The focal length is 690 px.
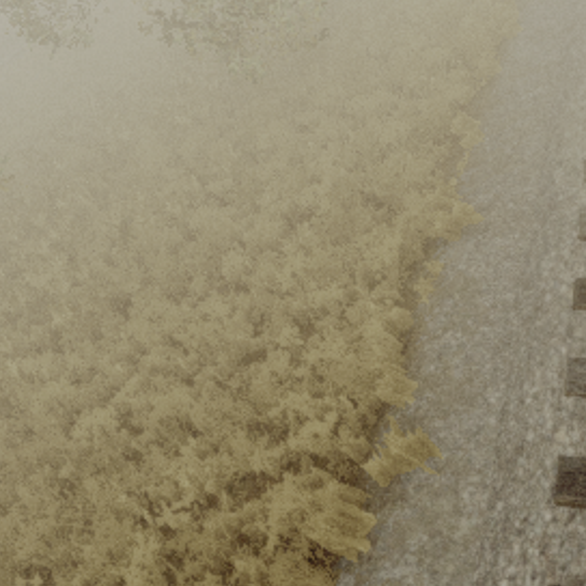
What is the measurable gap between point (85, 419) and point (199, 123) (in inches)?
322

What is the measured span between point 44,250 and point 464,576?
9647 mm

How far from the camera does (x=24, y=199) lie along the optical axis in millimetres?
14450

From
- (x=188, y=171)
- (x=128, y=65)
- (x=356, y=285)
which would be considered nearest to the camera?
(x=356, y=285)

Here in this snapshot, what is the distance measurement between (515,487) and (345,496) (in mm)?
1611

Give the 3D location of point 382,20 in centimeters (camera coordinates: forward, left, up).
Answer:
(1527, -207, 623)

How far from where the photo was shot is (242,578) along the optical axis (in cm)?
653

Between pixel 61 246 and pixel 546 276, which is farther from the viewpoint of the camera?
pixel 61 246

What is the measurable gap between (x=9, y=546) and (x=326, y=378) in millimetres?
3771

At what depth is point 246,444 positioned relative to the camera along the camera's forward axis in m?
7.37

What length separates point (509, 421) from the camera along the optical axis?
6091 mm

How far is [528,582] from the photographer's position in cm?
495

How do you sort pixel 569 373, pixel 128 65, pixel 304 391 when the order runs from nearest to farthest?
pixel 569 373, pixel 304 391, pixel 128 65

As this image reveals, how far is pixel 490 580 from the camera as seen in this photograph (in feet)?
17.0

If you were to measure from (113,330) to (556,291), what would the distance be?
6.39m

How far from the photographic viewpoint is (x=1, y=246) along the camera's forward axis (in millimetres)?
13871

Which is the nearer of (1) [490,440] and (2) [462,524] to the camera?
(2) [462,524]

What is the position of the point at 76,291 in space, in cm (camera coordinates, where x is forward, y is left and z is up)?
(1132, 341, 5)

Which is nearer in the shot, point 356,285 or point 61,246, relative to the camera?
point 356,285

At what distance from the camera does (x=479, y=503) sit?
18.8 ft

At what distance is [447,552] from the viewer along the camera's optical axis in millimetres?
5530

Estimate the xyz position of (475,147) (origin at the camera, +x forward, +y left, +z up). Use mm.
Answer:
(9819, -2687, 2144)

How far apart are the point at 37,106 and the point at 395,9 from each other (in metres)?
10.6
